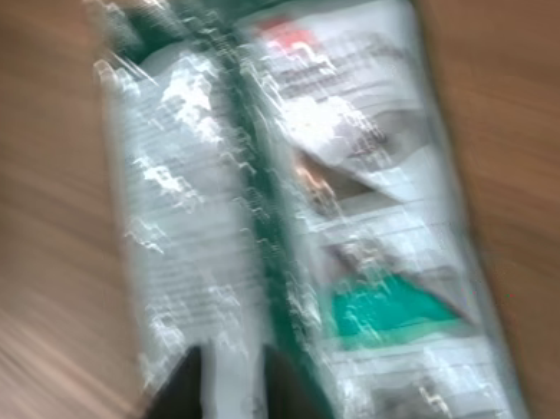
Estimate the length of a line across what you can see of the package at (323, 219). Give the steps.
Actual size ~ 14.2 cm
Edges: (132, 273), (455, 182)
Size in the image = sqrt((455 - 132)**2 + (273 - 182)**2) = 336 px
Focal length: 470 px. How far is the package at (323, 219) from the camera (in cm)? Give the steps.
Distance = focal length * actual size / size in the image = 470 * 14.2 / 336 = 19.9 cm
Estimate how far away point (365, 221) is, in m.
0.185
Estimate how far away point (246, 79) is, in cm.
21.3
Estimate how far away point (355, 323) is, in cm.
17.9
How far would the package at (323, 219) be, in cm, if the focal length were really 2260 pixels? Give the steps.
Distance = focal length * actual size / size in the image = 2260 * 14.2 / 336 = 95.5 cm
